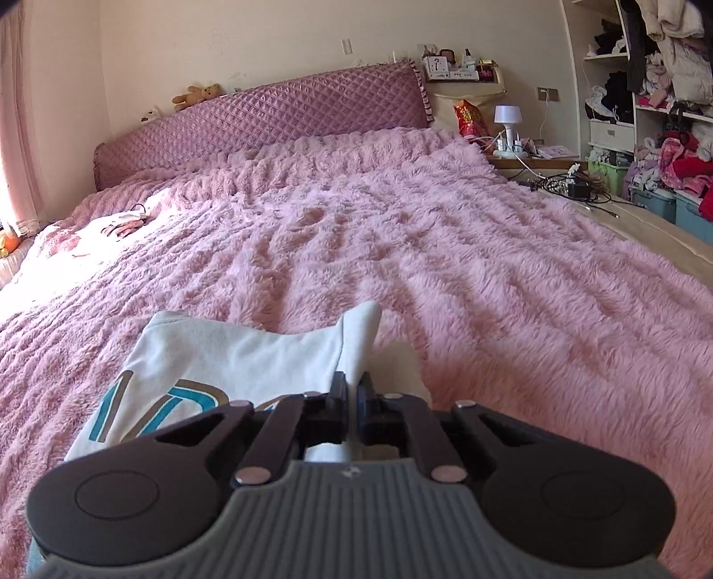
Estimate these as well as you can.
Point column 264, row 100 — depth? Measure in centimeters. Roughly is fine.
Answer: 151
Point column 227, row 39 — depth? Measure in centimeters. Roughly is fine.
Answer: 150
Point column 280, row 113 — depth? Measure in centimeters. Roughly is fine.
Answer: 152
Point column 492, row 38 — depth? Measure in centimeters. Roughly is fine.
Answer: 145
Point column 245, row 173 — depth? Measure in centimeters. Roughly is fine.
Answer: 126
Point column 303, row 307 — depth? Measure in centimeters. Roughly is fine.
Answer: 34
